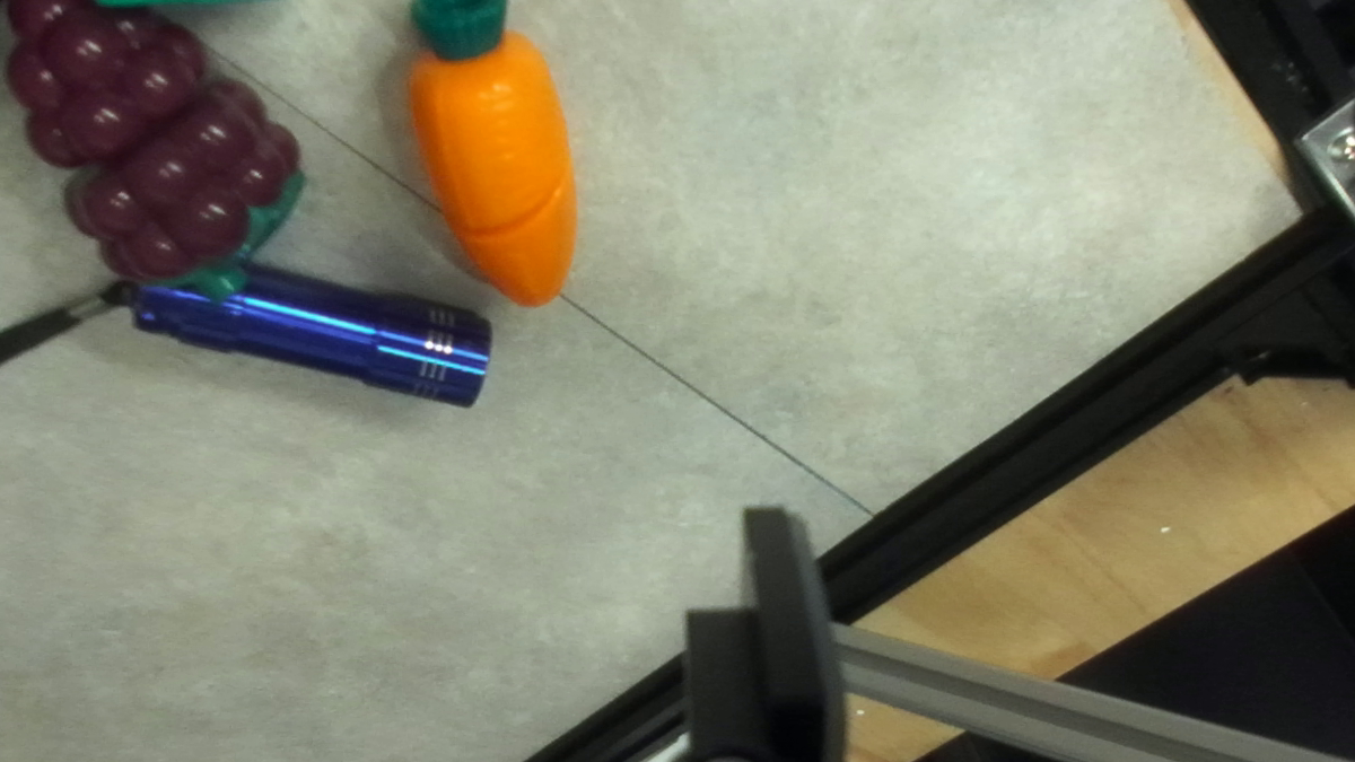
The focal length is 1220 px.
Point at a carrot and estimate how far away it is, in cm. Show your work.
Position in the image: (489, 123)
Opposite edges: (422, 157), (563, 122)
Span in the image = √((563 - 422)² + (157 - 122)²) = 145 px
True span ≈ 3.3 cm
Depth = focal length · true span / span in the image = 1220 · 3.3 / 145 = 27.8 cm
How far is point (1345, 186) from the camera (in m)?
0.34
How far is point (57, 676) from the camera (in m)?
0.42
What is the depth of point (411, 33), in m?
0.28
